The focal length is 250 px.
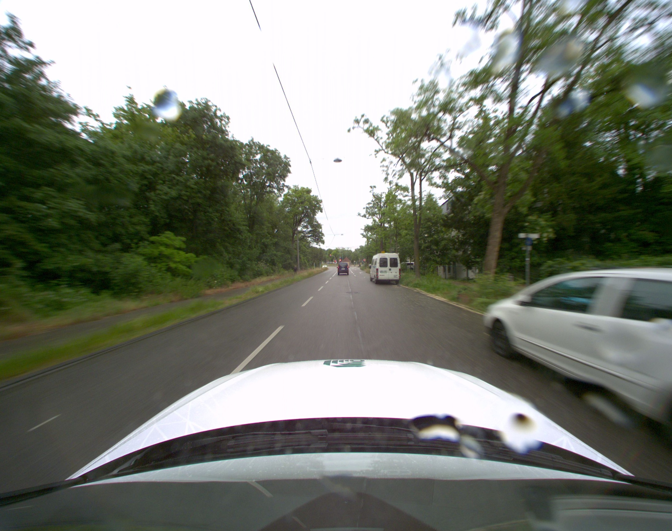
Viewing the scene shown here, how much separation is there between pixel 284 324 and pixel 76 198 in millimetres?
14296

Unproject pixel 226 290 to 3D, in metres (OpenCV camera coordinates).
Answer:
(-8.60, 1.99, 18.98)

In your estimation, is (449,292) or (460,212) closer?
(449,292)

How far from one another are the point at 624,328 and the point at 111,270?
17.7 m

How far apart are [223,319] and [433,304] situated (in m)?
7.47

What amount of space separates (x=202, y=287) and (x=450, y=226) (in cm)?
1803

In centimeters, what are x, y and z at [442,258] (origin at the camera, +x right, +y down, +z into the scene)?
(1130, -62, 2801)

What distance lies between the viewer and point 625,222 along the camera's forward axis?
15.9 m

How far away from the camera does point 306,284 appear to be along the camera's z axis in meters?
21.4

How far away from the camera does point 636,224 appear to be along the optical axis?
15298 millimetres

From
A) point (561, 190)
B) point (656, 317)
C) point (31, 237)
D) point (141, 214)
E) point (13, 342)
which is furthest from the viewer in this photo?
point (141, 214)

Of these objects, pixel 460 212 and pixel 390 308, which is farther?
pixel 460 212

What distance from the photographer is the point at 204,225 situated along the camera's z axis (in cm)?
2110

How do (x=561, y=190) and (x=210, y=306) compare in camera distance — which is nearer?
(x=210, y=306)

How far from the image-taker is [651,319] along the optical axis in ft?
7.32

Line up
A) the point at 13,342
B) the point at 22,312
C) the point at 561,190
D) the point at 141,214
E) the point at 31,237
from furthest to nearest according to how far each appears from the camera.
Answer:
the point at 141,214 > the point at 561,190 > the point at 31,237 > the point at 22,312 > the point at 13,342

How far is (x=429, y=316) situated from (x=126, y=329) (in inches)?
322

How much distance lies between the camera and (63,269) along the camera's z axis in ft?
38.6

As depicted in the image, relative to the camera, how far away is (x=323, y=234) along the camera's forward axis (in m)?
58.3

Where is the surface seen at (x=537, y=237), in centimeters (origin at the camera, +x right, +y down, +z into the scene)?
(1188, -156, 1521)

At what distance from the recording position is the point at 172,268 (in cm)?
1698

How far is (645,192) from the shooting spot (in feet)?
52.1

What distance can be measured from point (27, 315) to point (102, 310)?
6.31ft
